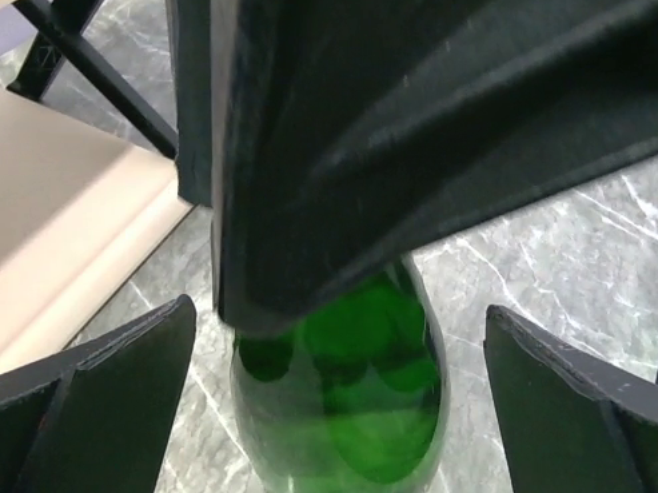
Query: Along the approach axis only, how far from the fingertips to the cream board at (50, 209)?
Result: 7.8 inches.
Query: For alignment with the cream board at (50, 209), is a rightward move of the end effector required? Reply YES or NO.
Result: NO.
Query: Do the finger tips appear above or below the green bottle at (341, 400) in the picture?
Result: Above.
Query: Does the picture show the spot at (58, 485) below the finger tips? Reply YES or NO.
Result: YES.
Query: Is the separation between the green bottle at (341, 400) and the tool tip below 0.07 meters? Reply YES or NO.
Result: YES.
